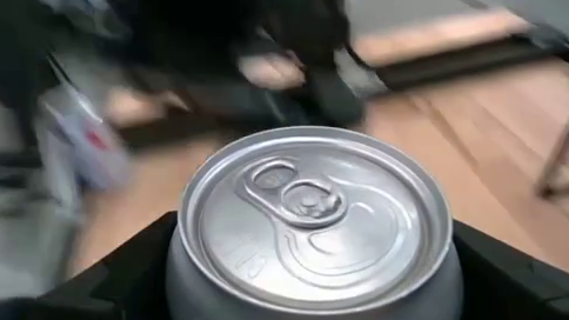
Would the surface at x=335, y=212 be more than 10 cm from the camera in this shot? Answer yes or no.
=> no
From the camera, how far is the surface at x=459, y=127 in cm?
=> 52.3
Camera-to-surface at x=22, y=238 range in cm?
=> 46.8
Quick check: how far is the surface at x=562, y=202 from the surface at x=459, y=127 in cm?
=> 15.2
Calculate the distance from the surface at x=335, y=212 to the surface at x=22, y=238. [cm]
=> 52.9
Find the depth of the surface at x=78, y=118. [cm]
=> 44.3
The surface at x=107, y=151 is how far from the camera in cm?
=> 46.8
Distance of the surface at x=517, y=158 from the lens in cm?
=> 46.9
